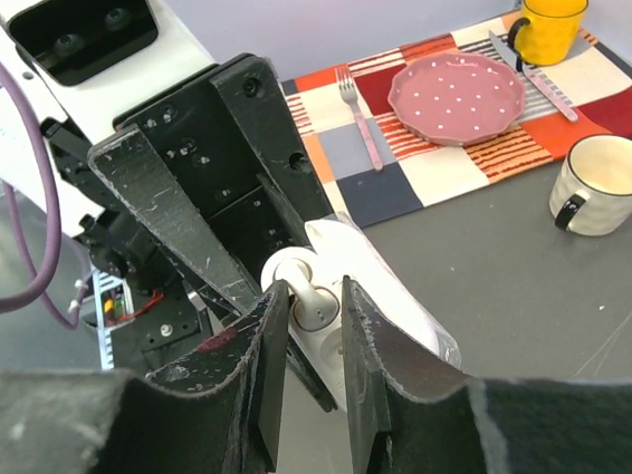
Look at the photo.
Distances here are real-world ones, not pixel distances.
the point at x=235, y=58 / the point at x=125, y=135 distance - 5 cm
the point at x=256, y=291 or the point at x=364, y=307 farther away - the point at x=256, y=291
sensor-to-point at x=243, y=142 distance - 18 cm
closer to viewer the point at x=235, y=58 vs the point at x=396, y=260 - the point at x=235, y=58
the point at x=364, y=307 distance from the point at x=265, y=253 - 10 cm
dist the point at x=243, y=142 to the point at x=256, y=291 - 6 cm
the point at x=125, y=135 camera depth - 15 cm
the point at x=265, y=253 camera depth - 21 cm
